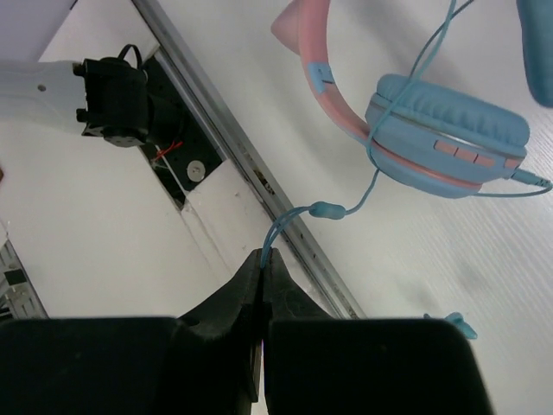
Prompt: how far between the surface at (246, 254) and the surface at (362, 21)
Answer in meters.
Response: 0.309 m.

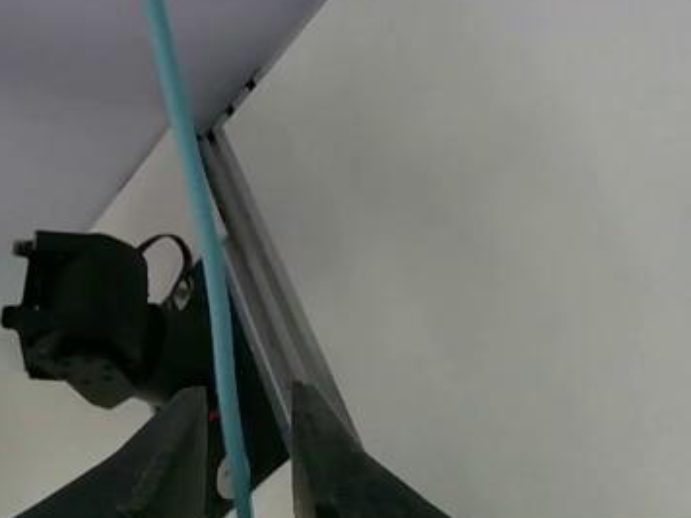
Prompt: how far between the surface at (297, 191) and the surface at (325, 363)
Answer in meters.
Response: 0.143 m.

